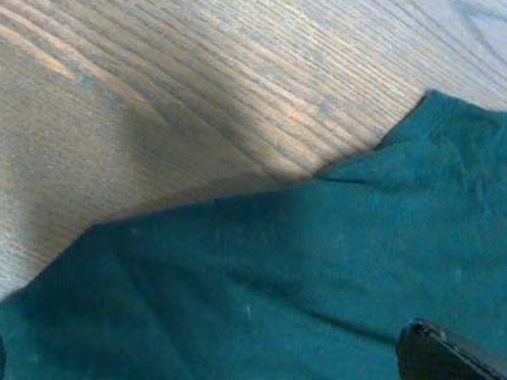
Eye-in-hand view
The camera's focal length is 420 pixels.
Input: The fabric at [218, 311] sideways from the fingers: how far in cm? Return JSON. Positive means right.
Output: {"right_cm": 1.0}
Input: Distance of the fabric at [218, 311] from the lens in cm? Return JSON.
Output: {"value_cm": 24.3}
